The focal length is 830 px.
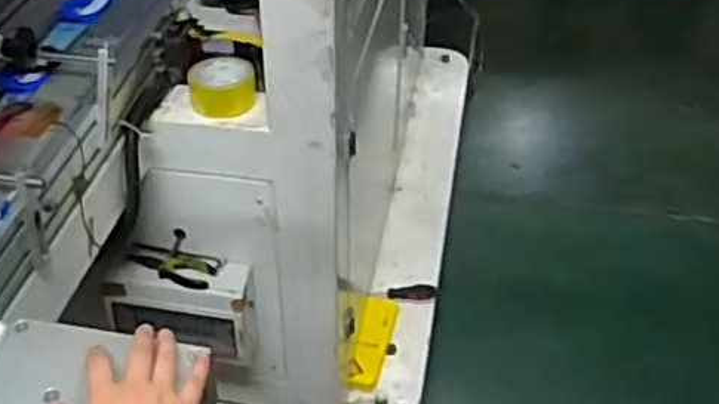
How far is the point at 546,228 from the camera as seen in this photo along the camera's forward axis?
81.73 inches

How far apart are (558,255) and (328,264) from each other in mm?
873

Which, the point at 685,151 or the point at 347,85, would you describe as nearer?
the point at 347,85

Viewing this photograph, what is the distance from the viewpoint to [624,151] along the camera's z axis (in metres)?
2.216

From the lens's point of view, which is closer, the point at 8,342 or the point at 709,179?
the point at 8,342

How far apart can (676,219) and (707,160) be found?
0.581 ft

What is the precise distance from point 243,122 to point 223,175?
98mm

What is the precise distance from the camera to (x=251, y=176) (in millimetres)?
1231

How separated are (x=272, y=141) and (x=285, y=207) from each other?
12.3 cm

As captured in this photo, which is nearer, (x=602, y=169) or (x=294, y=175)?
(x=294, y=175)

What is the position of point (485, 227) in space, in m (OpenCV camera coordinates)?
(0.308, 0.062, 2.100)

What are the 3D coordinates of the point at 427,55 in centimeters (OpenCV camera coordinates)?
(20.8, -45.8, 261.4)

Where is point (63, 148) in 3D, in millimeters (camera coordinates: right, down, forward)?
(-358, -64, 972)

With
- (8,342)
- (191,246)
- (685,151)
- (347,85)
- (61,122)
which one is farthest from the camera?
(685,151)

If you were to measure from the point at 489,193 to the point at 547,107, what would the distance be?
1.601 feet

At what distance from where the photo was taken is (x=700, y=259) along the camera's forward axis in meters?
2.105

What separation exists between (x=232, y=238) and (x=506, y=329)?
794 millimetres

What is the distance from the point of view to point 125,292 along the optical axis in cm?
131.2

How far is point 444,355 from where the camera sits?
1.800 m

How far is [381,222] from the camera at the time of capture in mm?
1951

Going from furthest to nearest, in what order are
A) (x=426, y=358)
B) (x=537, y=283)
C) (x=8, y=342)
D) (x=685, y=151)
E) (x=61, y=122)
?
(x=685, y=151) > (x=537, y=283) > (x=426, y=358) > (x=61, y=122) > (x=8, y=342)

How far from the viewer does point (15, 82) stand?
1.058m

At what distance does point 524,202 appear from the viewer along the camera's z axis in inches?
85.18
